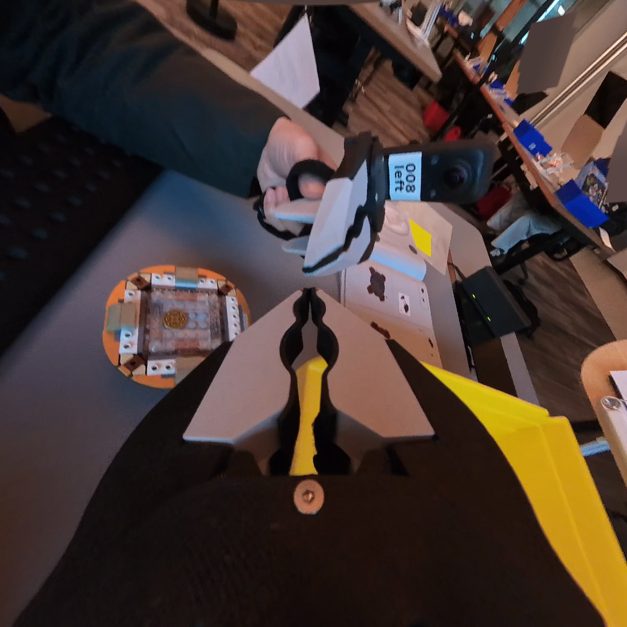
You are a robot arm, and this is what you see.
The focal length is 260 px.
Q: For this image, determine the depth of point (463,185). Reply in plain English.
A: In camera coordinates, point (463,185) has a depth of 20.9 cm.
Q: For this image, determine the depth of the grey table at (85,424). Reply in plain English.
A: In camera coordinates, the grey table at (85,424) has a depth of 17.9 cm.
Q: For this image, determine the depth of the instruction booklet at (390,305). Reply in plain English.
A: In camera coordinates, the instruction booklet at (390,305) has a depth of 39.3 cm.
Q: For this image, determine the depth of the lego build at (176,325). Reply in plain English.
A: In camera coordinates, the lego build at (176,325) has a depth of 19.4 cm.
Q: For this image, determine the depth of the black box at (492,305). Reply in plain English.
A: In camera coordinates, the black box at (492,305) has a depth of 49.5 cm.
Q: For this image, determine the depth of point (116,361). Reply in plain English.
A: In camera coordinates, point (116,361) has a depth of 16.8 cm.
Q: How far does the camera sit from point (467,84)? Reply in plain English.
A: The photo places point (467,84) at a depth of 327.4 cm.
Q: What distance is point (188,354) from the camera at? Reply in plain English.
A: Along the camera's viewing axis, point (188,354) is 18.9 cm out.
